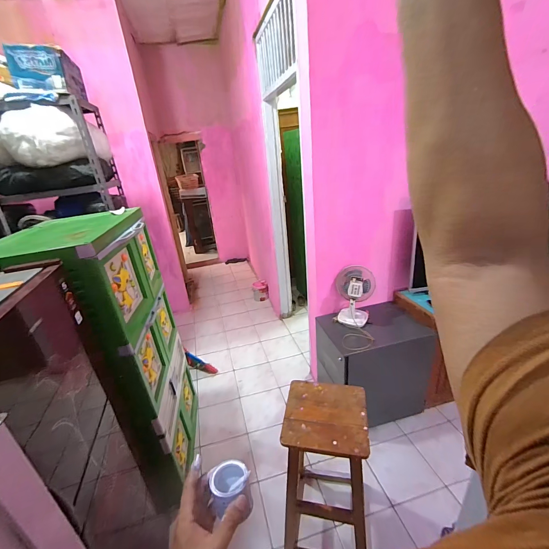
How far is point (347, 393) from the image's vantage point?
1.102m

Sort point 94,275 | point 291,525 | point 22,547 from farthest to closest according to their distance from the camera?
point 291,525
point 94,275
point 22,547

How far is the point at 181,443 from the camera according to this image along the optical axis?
1509 millimetres

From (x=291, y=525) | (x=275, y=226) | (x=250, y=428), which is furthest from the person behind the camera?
(x=275, y=226)

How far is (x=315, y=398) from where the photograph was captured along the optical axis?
1.130 m

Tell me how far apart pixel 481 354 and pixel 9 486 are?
1.777ft

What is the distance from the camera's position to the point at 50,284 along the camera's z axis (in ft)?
2.362

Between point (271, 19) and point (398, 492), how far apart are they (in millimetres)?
2613

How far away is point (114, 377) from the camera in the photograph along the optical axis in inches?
39.27

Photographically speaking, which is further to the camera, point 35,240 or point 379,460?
point 379,460

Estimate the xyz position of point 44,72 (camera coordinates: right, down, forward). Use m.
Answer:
(-1.114, -0.971, 1.336)

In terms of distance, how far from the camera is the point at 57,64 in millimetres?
1343

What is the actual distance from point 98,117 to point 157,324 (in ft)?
4.601

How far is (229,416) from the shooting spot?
70.15 inches

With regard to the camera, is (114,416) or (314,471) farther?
(314,471)

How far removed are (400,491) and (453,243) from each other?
1648 millimetres

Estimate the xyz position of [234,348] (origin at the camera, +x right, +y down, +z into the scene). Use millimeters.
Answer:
(-373, 672, 2563)

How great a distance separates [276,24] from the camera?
5.363ft

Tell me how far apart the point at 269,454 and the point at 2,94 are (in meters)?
2.342

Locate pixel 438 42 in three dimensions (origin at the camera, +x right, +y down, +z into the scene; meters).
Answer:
(0.115, -0.164, 0.211)

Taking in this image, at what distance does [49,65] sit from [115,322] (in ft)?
4.363

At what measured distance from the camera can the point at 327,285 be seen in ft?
5.794

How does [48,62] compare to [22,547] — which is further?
[48,62]
